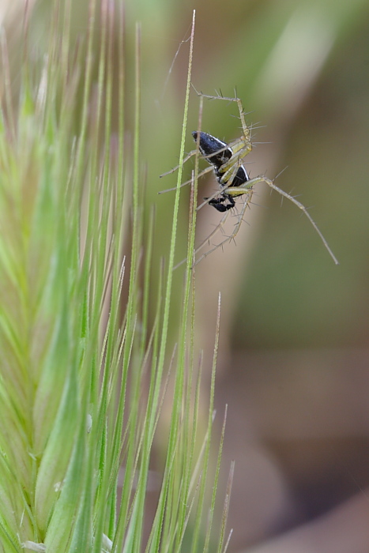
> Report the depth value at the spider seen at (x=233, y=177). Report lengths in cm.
Somewhere near 6.4 cm.
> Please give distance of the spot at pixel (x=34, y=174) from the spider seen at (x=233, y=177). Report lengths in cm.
roughly 3.0 cm
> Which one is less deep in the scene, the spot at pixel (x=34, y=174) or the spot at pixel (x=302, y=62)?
Looks like the spot at pixel (x=34, y=174).
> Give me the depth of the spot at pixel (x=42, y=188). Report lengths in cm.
The depth is 3.5 cm.
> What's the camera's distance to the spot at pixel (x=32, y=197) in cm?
That's 3.5 cm.
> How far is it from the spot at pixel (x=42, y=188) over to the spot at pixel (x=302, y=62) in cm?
About 4.8 cm, straight-line.
